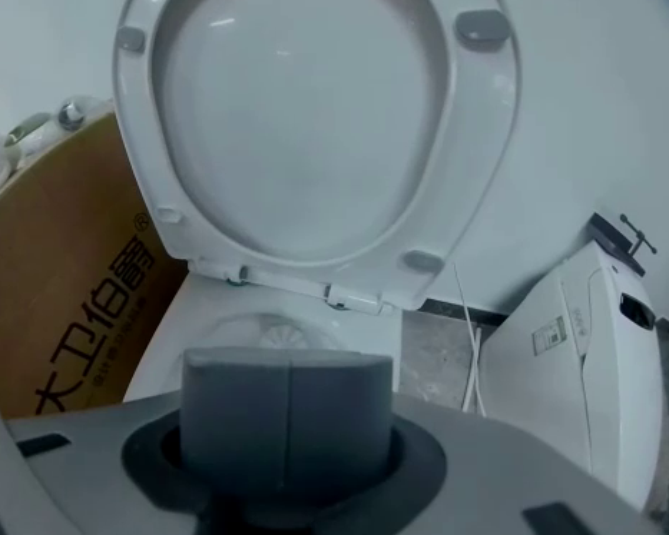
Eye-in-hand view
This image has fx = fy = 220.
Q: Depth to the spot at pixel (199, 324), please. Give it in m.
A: 0.28 metres.
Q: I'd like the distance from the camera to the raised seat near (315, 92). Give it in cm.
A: 14 centimetres.
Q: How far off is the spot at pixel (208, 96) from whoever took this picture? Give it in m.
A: 0.14 metres.
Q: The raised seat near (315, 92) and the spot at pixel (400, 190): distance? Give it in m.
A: 0.10 metres.
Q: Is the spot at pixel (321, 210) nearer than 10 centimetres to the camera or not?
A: Nope.
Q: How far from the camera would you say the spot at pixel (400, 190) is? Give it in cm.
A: 18 centimetres.
